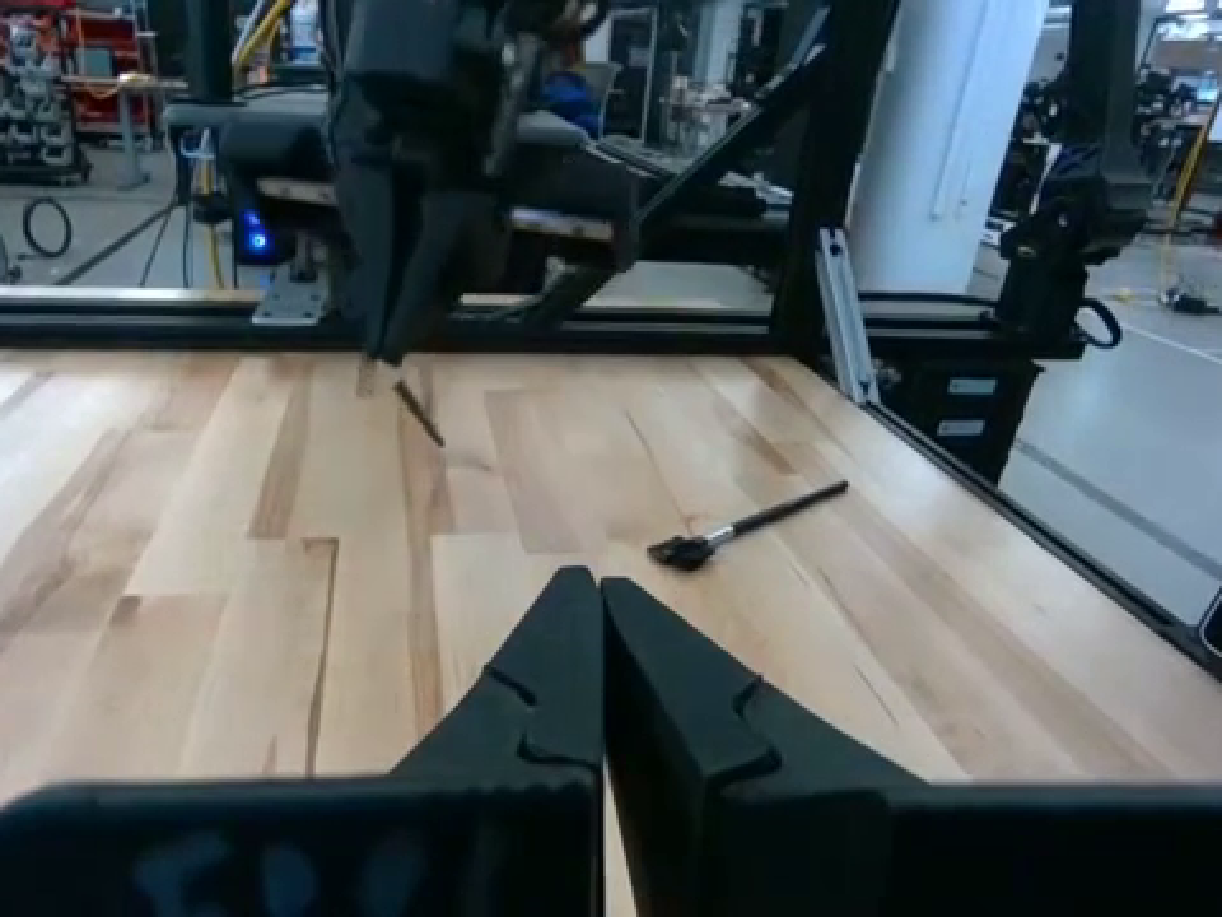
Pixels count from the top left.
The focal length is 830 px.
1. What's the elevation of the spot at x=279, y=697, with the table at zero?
0.000 m
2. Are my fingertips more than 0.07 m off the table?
yes
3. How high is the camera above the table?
0.216 m
